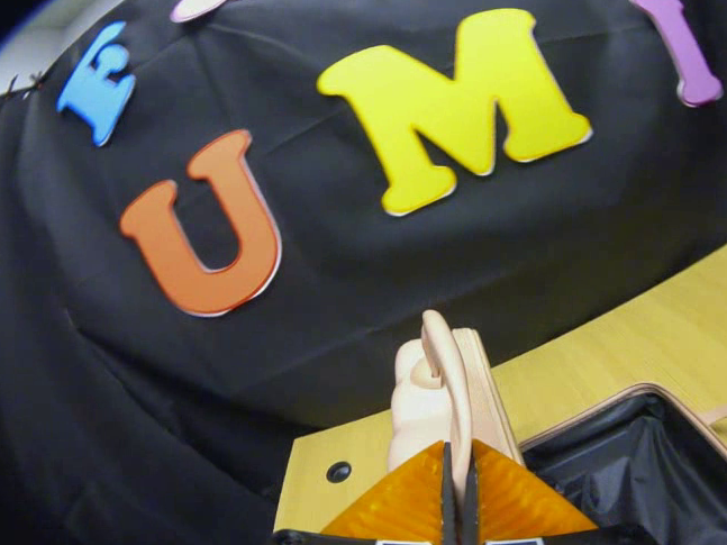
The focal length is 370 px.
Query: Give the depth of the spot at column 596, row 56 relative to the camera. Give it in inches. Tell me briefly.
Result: Roughly 14.4 inches from the viewpoint.
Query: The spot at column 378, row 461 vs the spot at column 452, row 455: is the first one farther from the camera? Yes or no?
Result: yes
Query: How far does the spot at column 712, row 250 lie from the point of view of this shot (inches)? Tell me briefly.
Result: Roughly 17.4 inches from the viewpoint.
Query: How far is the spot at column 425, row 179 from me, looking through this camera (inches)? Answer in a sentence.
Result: I'd estimate 18.9 inches.
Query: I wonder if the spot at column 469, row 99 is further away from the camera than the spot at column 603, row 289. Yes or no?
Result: no
